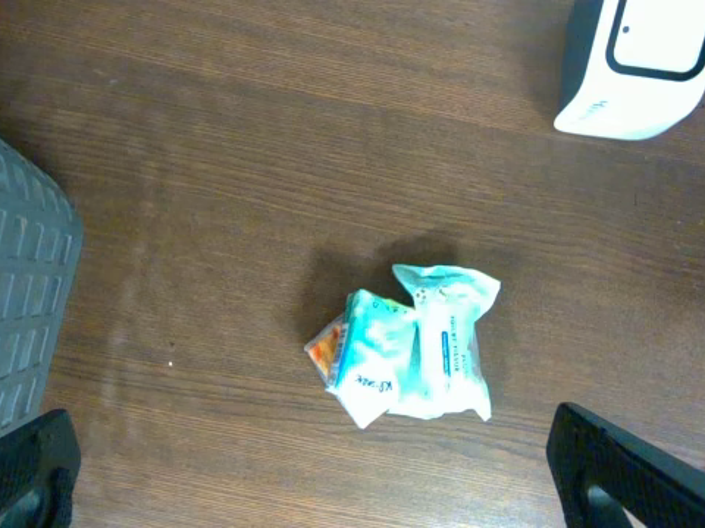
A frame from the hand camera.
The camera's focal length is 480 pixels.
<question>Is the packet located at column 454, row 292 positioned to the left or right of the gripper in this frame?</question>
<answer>To grasp the packet located at column 454, row 292, the jaws have to slide right.</answer>
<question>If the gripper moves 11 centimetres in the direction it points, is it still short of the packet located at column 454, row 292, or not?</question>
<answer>yes</answer>
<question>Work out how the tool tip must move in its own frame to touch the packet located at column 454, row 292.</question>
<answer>The TCP reaches the packet located at column 454, row 292 after a tool-frame translation of 10.2 centimetres to the right, 10.1 centimetres down and 23.6 centimetres forward.</answer>
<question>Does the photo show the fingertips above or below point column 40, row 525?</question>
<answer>The fingertips appear above point column 40, row 525 in the photo.</answer>
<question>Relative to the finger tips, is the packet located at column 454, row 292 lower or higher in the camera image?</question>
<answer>The packet located at column 454, row 292 is higher in the camera image.</answer>
